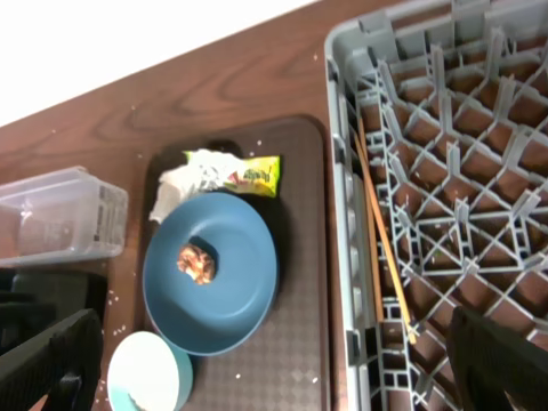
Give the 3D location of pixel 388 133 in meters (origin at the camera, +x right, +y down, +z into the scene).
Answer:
(0.137, -0.086, 0.441)

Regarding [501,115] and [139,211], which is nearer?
[501,115]

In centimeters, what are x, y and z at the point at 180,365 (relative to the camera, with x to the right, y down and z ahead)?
(-11.8, 20.4, 47.2)

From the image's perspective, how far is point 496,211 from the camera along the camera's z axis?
37.4 centimetres

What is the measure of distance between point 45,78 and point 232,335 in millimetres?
609

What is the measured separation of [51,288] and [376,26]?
65.6cm

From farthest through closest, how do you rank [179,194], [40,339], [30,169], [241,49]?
[30,169], [241,49], [179,194], [40,339]

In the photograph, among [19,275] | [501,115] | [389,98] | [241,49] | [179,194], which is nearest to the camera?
[501,115]

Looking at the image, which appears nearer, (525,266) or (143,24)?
(525,266)

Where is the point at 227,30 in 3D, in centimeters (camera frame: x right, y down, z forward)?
(-7.5, -28.6, 60.3)

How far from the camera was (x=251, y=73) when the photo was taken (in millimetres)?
575

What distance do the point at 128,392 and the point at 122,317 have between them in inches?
4.33

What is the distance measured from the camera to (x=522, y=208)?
1.175ft

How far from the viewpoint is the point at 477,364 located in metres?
0.078

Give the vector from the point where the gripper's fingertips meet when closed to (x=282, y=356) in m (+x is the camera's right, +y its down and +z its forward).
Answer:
(0.010, 0.148, 0.354)

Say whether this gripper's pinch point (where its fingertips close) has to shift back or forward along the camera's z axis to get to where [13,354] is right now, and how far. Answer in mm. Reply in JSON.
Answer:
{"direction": "back", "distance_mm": 24}

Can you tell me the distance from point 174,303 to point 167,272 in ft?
0.144

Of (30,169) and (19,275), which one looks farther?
(30,169)

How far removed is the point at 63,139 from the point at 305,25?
0.532 m

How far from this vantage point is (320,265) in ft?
1.487

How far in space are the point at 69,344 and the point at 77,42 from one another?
2.230 feet

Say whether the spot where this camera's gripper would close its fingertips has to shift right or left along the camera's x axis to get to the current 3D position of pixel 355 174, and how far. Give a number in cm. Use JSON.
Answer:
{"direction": "right", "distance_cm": 9.2}

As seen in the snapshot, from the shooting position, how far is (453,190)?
1.318 feet

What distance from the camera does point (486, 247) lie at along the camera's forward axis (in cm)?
36.6

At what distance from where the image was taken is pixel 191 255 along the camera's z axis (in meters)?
0.507

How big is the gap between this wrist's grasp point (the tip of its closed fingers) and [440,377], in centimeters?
34.9

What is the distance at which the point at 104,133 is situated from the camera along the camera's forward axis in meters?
0.697
